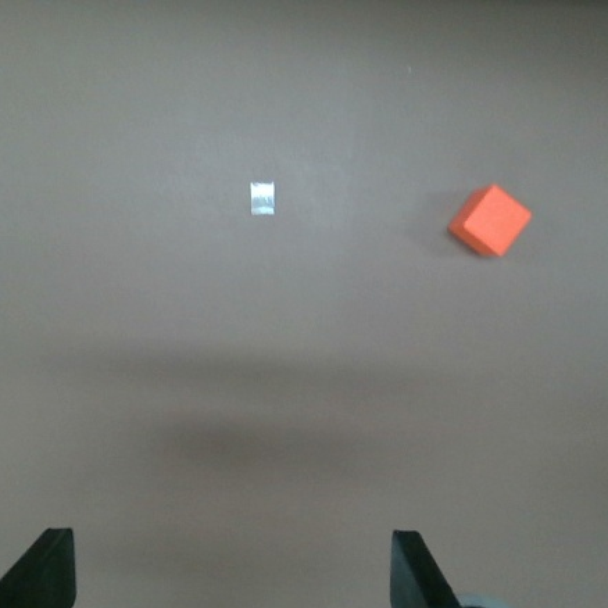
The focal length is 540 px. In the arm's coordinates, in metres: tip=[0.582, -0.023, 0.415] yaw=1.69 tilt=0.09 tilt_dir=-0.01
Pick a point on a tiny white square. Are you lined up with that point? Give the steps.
Tiny white square: pixel (261, 190)
Going straight down, the gripper lands at: (263, 328)
Offset right in the picture ≈ 0.001 m
Offset up in the picture ≈ 0.144 m
Picture right, in the arm's axes = (cos(yaw), sin(yaw)) = (cos(1.69), sin(1.69)) = (-0.119, 0.993)
Picture up, in the arm's axes = (-sin(yaw), cos(yaw)) = (-0.993, -0.119)
Move = offset right × picture right + offset up × picture up = 0.001 × (-0.119, 0.993) + 0.144 × (-0.993, -0.119) = (-0.143, -0.016) m
New position = tip + move = (0.582, -0.023) + (-0.143, -0.016) = (0.439, -0.039) m
Length of the move = √((-0.143)² + (-0.016)²) = 0.144 m
Lined up (within 0.02 m)? 0.144 ≥ 0.02, so no
